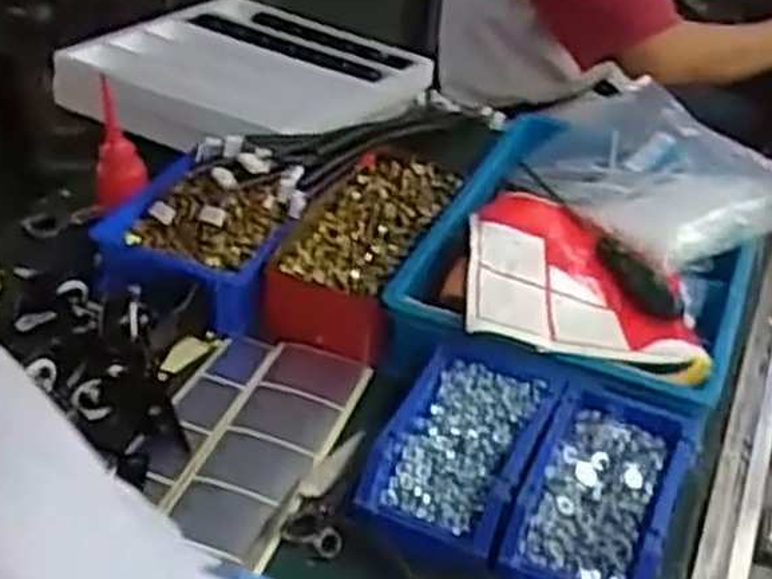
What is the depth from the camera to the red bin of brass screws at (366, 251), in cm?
96.4
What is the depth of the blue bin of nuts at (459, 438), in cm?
76.5
